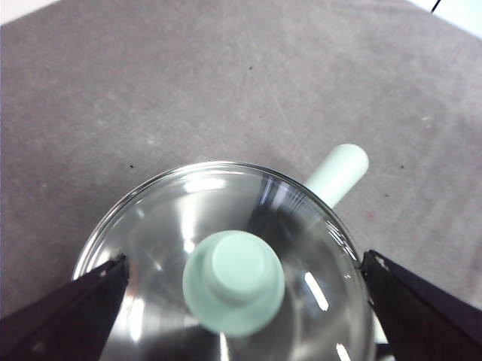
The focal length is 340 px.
Compute the depth of the knob in camera coordinates. Roughly is fine. Answer: I'd say 0.15 m.
To grasp the knob, what opening width is needed? Roughly is fine. Answer: My estimate is 0.05 m.
